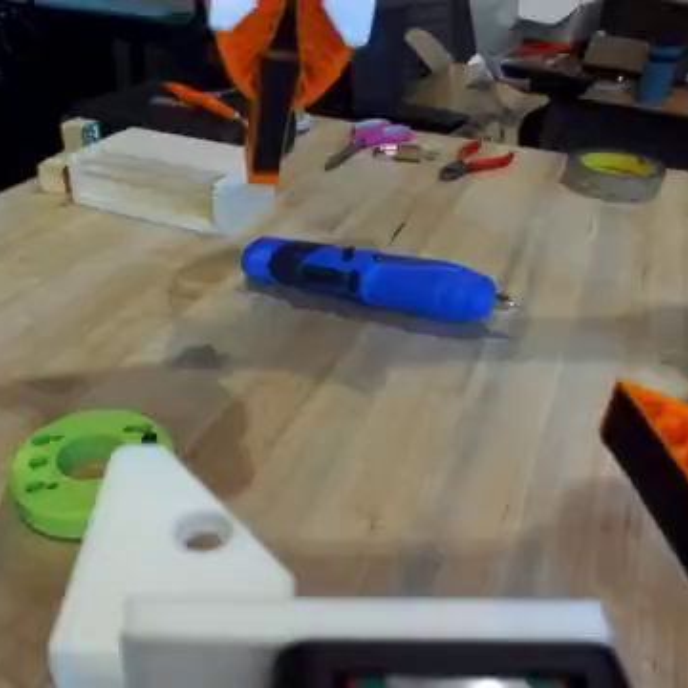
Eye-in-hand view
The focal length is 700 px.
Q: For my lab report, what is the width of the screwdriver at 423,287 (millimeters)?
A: About 42 mm.
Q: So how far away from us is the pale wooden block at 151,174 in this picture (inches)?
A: About 27.4 in.
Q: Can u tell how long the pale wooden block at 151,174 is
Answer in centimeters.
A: About 21.2 cm.
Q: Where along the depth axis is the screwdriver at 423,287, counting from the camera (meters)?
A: About 0.525 m.
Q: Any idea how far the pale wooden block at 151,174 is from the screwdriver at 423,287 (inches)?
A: About 12.6 in.
